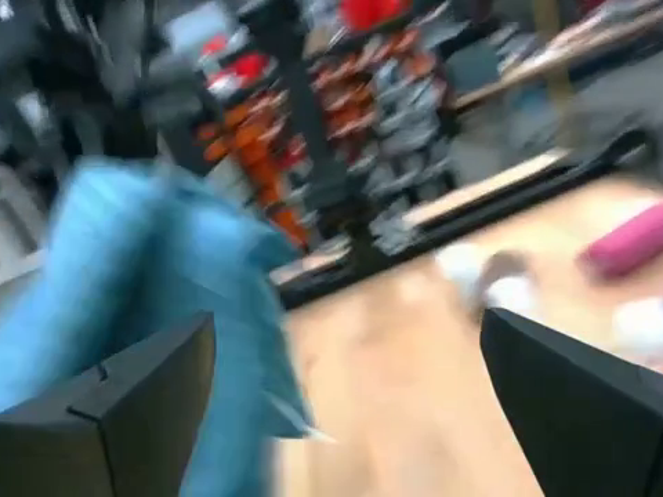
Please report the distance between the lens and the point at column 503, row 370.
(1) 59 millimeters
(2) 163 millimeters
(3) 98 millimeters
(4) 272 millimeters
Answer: 3
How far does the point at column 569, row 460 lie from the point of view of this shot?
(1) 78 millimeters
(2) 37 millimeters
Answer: 1
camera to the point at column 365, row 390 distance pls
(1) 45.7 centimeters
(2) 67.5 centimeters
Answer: 1
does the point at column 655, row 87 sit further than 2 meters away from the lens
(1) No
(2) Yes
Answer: 2
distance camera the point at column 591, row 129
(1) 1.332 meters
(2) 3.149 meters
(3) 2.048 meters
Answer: 2
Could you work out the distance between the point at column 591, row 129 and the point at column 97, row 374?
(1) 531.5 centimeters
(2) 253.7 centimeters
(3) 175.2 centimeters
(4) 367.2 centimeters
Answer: 4
